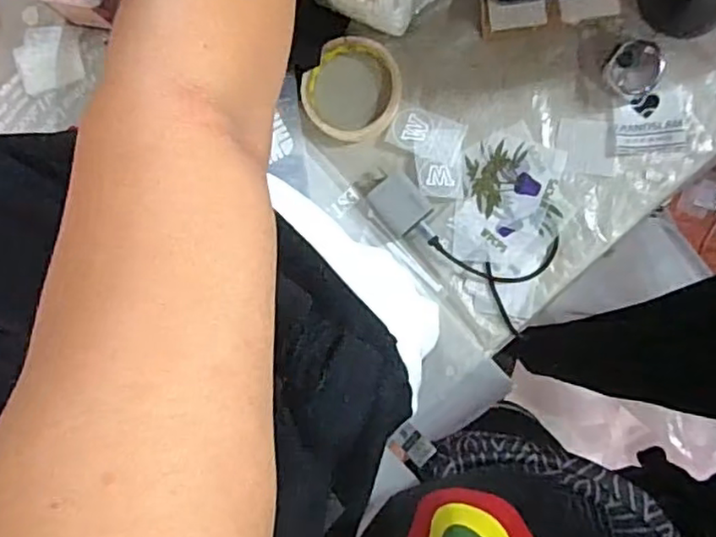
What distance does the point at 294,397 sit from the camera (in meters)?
0.340

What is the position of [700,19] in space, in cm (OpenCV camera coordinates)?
(28.8, -20.9, 54.4)

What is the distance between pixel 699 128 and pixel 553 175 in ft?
0.427

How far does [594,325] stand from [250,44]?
25.88 inches

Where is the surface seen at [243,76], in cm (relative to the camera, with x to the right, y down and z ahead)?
(-5.1, -8.4, 28.2)

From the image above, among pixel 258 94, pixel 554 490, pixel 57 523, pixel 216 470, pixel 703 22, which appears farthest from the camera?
pixel 703 22

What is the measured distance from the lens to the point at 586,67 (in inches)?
22.89

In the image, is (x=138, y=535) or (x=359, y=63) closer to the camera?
(x=138, y=535)

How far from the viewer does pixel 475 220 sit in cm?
59.1

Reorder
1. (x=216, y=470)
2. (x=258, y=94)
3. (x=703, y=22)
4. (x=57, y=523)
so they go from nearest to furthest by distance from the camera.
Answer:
1. (x=57, y=523)
2. (x=216, y=470)
3. (x=258, y=94)
4. (x=703, y=22)

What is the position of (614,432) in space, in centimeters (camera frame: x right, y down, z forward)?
(51.3, 32.8, 129.8)

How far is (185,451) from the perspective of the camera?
0.181m

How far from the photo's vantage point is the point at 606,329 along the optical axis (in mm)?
810

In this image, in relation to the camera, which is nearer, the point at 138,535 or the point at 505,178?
the point at 138,535

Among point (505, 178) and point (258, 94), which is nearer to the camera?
point (258, 94)

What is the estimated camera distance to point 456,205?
593mm

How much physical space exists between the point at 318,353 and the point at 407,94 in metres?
0.328

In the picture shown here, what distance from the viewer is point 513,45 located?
0.597m

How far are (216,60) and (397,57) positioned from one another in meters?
0.370

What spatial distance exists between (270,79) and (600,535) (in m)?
0.354

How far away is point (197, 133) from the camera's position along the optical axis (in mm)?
250

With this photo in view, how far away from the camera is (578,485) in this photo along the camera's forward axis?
47.6 cm

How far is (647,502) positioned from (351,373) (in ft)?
0.940
